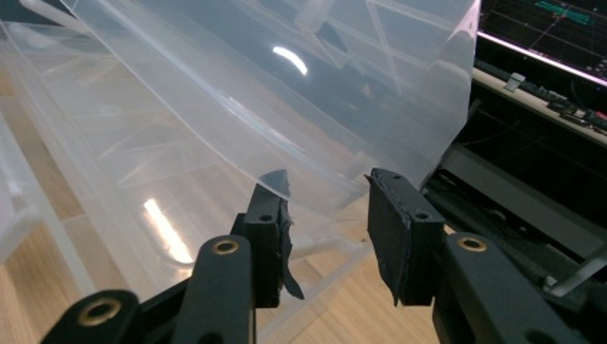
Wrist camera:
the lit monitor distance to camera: 1.220 m
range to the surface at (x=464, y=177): 1.562 m
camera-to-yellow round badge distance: not in this picture
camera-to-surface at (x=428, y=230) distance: 0.073 m
